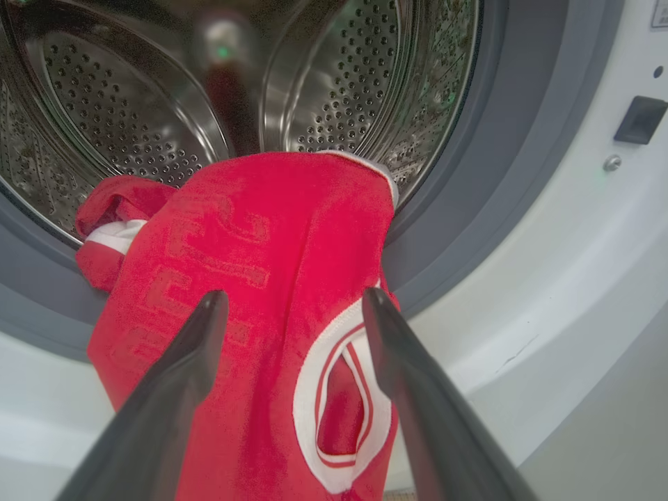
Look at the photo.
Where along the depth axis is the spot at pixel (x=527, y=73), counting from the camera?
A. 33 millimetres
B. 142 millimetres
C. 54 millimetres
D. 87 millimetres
B.
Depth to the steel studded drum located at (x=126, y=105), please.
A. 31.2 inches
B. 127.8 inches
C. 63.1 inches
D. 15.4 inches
D.
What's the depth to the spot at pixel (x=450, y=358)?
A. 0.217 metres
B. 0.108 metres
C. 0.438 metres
A.
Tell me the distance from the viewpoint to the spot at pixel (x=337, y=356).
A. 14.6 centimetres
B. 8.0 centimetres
A.
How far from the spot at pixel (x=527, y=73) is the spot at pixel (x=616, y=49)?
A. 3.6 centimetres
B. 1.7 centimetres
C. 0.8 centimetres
A.
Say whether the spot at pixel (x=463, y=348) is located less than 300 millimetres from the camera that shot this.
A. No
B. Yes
B.
